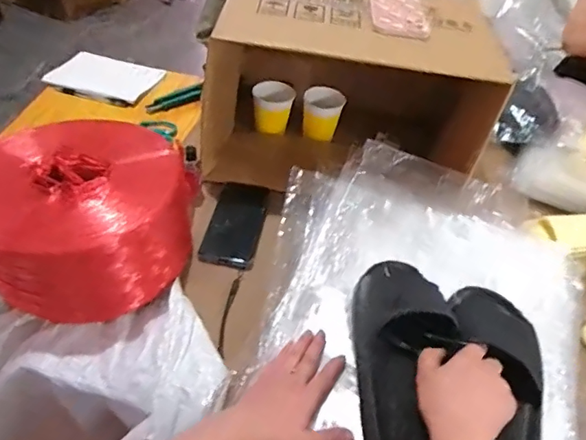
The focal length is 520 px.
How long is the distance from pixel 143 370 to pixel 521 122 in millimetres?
811

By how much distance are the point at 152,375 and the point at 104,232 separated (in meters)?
0.168

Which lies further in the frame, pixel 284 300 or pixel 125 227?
pixel 284 300

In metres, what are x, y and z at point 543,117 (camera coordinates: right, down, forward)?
(0.479, -0.196, 1.007)

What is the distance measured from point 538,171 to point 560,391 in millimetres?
423

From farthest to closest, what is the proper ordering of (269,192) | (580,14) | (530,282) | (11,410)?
(580,14), (269,192), (530,282), (11,410)

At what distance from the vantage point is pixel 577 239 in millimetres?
791

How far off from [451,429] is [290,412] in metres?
0.156

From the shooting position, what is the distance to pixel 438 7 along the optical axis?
2.680ft

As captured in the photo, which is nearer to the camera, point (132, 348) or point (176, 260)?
point (132, 348)

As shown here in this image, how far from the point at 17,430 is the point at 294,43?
24.41 inches

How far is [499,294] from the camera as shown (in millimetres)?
696

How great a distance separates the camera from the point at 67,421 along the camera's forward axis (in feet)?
2.191

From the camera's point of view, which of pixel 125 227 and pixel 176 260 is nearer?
pixel 125 227

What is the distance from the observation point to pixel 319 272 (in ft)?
2.236

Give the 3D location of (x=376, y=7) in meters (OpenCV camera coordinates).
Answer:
(0.123, -0.316, 0.777)

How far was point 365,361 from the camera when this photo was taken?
1.849ft

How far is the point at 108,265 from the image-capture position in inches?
22.92

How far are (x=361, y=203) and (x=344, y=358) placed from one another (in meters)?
0.232

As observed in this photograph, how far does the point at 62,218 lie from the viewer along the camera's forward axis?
57.9 centimetres

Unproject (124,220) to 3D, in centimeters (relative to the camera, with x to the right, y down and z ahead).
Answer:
(-18.7, 0.0, 57.2)

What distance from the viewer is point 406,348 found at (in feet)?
1.836

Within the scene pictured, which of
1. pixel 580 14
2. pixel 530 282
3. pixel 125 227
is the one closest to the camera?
pixel 125 227
